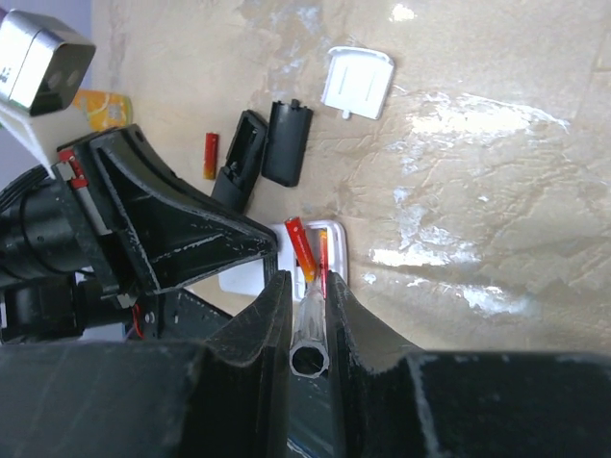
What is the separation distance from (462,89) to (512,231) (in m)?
0.072

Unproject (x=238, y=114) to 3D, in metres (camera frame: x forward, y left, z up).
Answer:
(0.329, 0.058, 0.099)

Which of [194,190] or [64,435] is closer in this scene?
[64,435]

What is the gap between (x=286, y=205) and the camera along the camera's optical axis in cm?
28.5

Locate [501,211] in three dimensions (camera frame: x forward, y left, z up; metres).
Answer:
(0.171, -0.090, 0.008)

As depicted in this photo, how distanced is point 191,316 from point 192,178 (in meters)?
0.145

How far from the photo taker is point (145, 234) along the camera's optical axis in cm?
23.1

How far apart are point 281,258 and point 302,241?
33 mm

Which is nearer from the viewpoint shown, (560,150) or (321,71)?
(560,150)

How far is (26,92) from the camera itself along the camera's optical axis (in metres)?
0.182

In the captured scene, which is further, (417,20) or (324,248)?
(324,248)

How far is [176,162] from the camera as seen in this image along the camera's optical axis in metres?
0.424

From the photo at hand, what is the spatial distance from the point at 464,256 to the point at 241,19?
26.9 centimetres

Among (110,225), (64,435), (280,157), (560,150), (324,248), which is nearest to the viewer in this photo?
(64,435)

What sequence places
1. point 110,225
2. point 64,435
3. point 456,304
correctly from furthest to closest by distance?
point 110,225 > point 456,304 > point 64,435

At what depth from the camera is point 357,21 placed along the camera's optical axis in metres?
0.229

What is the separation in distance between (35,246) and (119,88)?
0.417 metres

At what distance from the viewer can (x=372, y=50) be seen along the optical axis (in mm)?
214

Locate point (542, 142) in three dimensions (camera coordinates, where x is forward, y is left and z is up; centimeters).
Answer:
(15.8, -10.1, 3.7)

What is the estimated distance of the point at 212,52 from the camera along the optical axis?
358mm

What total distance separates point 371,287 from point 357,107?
0.109 m

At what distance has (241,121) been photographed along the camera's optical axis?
303 mm

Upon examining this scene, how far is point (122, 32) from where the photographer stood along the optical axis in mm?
542
